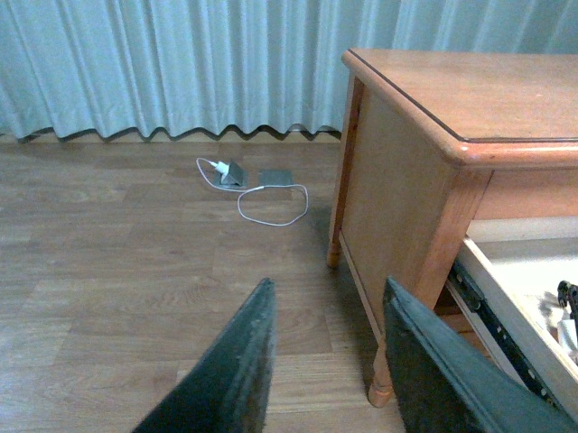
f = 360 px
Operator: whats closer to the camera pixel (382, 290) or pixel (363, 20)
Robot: Pixel (382, 290)
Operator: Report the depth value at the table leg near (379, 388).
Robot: 609 millimetres
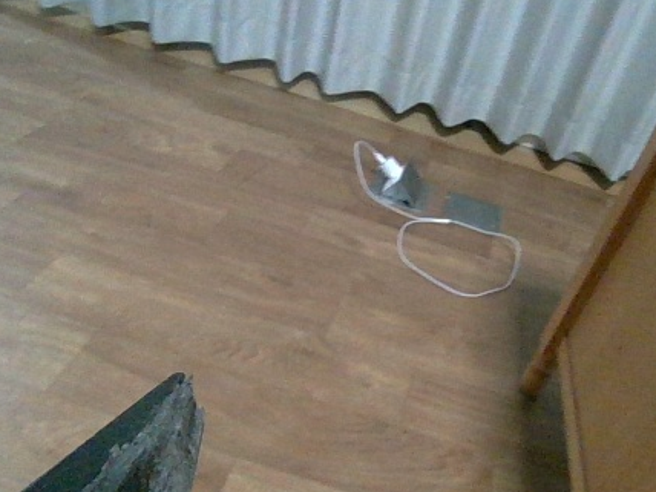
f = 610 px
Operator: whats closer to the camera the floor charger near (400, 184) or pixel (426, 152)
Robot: The floor charger near (400, 184)
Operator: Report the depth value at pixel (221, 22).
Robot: 1574 millimetres
